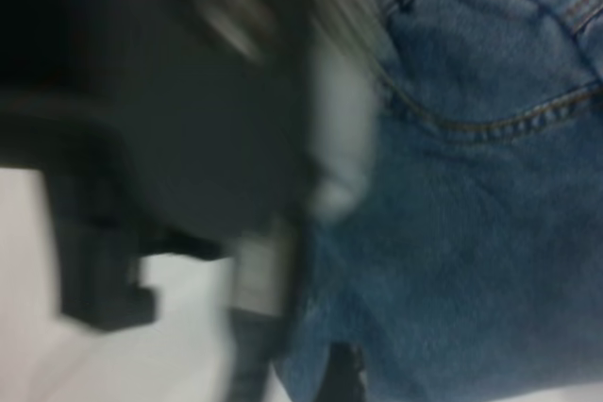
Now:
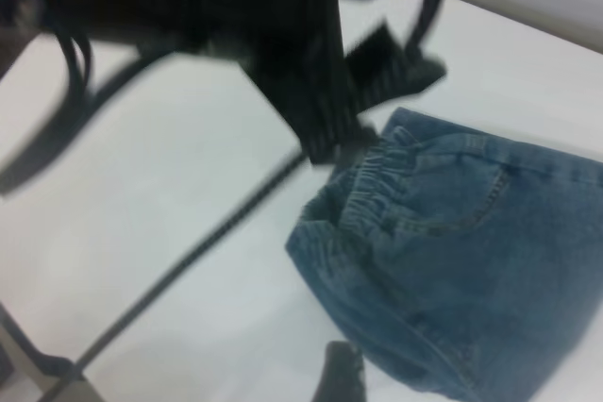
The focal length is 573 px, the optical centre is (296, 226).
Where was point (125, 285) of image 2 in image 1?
[37, 280]
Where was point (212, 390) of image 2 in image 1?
out of view
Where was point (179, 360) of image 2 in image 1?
[107, 389]
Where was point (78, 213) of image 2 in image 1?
out of view
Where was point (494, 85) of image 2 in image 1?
out of view
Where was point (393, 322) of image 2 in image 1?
[387, 359]
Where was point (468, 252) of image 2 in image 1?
[522, 222]
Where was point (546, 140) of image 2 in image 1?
out of view
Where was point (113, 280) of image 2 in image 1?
[23, 274]
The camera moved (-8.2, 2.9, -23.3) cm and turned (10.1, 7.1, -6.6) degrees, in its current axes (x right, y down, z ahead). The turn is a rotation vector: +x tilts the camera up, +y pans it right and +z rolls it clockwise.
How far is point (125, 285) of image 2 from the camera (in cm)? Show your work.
In image 1: (37, 280)
Lens distortion: small
With the camera's turn undone = (37, 280) rotated by (-10.1, -7.1, 6.6) degrees = (-75, 354)
Parallax in x = -75 − 125 = -200 px
Pixels from centre = -75 − 296 = -371 px
Depth = (focal length × move right − pixels from centre × move ahead) / parallax = (573 × (-8.2) − (-371) × (-23.3)) / (-200) = (-4698.6 − 8644.3) / (-200) = -13342.9 / (-200) = 66.7 cm
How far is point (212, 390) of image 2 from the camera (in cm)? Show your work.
In image 1: out of view, so can't triangulate
Estimated depth ≈ 58.3 cm
